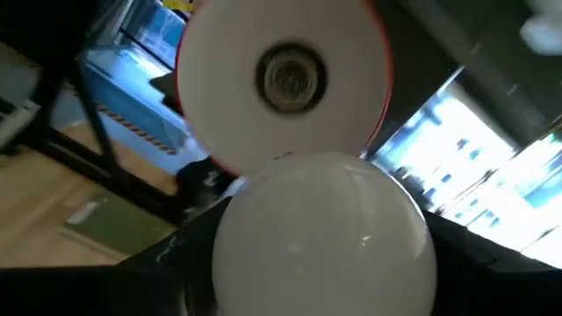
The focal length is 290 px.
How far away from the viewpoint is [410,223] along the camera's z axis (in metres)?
0.07

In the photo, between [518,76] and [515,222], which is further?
[515,222]

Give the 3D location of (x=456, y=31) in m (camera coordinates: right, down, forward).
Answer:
(1.822, -1.371, 3.015)

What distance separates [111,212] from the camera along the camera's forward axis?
2.097ft

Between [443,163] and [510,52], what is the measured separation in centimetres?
144.0

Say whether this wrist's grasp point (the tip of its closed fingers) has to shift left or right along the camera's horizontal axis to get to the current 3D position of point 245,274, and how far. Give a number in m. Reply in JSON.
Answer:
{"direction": "left", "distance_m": 0.021}

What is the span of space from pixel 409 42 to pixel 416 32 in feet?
0.40

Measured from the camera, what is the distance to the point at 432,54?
315.1 centimetres

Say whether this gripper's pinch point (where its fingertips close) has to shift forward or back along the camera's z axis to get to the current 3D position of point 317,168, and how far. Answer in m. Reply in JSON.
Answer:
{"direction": "back", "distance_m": 0.034}

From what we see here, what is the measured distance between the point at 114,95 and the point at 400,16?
116.15 inches

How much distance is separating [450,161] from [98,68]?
13.608ft

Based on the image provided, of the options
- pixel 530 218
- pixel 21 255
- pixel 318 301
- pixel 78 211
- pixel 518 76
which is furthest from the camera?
pixel 530 218

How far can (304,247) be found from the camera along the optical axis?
6.9 cm

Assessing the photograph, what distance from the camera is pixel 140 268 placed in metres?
0.06

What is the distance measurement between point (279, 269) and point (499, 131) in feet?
13.85

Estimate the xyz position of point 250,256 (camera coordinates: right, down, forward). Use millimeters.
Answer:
(-9, 24, 70)

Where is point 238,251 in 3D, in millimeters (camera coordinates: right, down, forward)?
(-12, 23, 71)

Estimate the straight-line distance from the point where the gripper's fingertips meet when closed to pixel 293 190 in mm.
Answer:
38

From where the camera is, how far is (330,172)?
0.07 meters

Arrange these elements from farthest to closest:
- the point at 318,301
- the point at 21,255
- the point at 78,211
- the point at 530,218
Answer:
the point at 530,218 > the point at 78,211 > the point at 21,255 > the point at 318,301

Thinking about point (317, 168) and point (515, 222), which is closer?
point (317, 168)

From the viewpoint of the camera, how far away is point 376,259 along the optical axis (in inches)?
2.63

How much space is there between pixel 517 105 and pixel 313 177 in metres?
4.21

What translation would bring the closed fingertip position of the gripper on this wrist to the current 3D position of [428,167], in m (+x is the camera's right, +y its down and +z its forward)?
(1.880, 0.094, 3.660)

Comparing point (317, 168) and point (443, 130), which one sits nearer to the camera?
point (317, 168)

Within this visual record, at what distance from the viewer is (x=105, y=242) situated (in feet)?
1.89

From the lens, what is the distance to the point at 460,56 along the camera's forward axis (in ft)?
10.22
